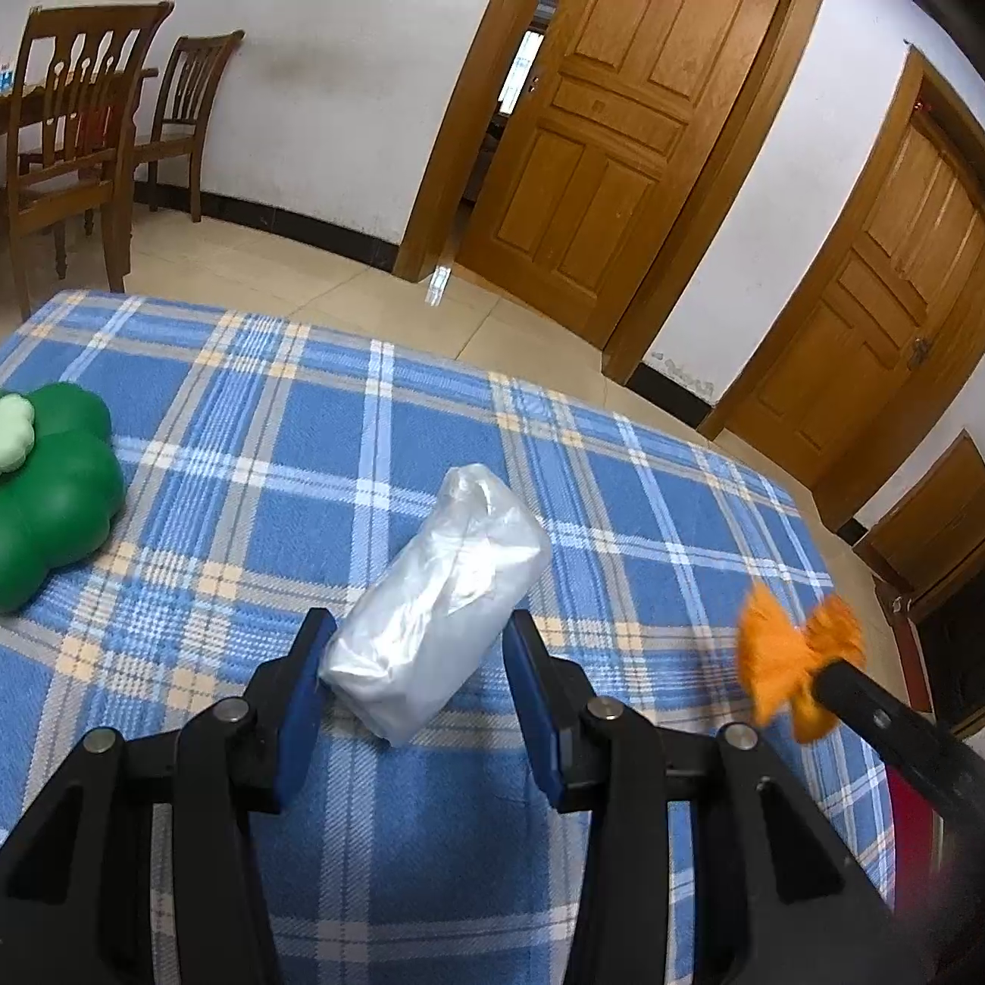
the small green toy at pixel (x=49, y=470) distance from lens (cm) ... 11.0
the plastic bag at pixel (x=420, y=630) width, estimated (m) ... 0.029
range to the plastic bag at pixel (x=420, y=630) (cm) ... 9.8
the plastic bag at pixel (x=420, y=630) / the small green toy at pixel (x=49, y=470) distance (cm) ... 12.2
